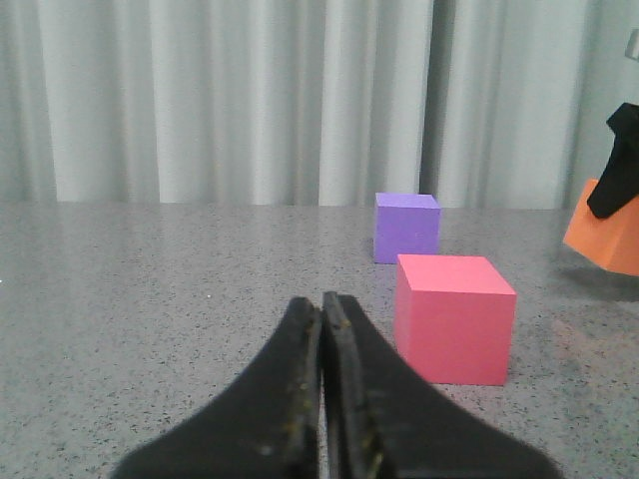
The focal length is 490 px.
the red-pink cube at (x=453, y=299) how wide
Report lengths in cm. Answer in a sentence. The estimated width of the red-pink cube at (x=453, y=299) is 7.3 centimeters.
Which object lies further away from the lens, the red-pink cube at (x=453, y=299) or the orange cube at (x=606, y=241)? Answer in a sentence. Given the red-pink cube at (x=453, y=299) and the orange cube at (x=606, y=241), the farther one from the lens is the orange cube.
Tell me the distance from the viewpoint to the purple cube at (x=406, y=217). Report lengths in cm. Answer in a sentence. The z-distance from the camera to the purple cube at (x=406, y=217) is 47.8 centimeters.
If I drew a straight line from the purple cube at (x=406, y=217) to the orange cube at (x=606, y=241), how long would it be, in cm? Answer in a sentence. The distance of the purple cube at (x=406, y=217) from the orange cube at (x=606, y=241) is about 16.8 centimeters.
